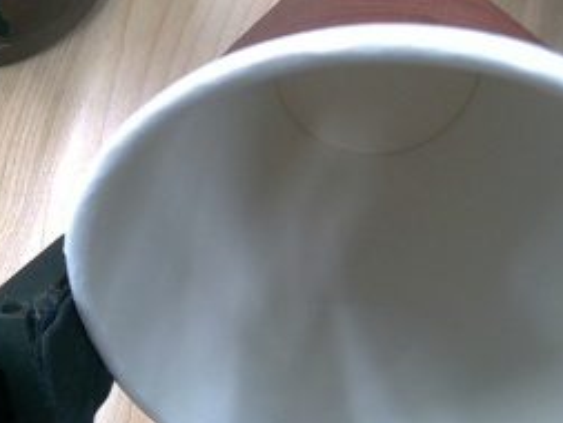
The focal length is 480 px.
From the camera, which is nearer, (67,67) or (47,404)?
(47,404)

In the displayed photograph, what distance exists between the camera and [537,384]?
82 millimetres

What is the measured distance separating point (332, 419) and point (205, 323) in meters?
0.030

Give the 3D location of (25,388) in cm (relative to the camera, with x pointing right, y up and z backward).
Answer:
(-3.6, -2.5, -6.8)

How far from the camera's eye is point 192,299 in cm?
9.1

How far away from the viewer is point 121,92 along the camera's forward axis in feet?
0.639

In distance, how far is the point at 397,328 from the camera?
0.101m

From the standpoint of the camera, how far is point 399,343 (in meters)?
0.098

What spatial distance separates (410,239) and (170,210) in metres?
0.061

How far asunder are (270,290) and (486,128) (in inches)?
2.45

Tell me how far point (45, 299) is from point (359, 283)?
6.8cm

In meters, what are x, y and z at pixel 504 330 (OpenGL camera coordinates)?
(0.042, -0.023, -0.090)

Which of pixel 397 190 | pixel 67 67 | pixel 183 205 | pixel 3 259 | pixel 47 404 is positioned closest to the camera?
pixel 47 404

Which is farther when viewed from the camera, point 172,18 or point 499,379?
point 172,18

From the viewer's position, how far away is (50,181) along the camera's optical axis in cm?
18.2

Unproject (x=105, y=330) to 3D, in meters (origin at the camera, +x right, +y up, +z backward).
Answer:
(-0.027, -0.018, -0.073)

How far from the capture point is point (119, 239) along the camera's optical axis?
7.4 cm

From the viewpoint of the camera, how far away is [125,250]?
3.03 inches

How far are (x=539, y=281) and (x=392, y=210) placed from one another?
4.6 cm

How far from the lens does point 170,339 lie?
0.085m

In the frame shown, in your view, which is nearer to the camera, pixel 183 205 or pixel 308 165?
pixel 183 205

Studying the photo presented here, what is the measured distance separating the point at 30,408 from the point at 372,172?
0.102 m

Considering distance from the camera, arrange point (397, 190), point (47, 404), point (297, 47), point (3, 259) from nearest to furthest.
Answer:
point (297, 47)
point (47, 404)
point (397, 190)
point (3, 259)
